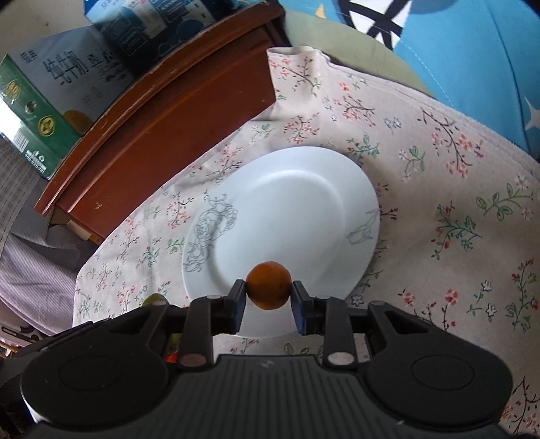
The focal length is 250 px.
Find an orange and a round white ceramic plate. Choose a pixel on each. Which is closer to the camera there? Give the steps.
Orange: pixel (269, 281), depth ~ 13.9 cm
Round white ceramic plate: pixel (300, 208), depth ~ 24.2 cm
Compare the depths: 13.9 < 24.2
Answer: orange
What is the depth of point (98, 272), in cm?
39.2
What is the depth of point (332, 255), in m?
0.20
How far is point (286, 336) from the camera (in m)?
0.18
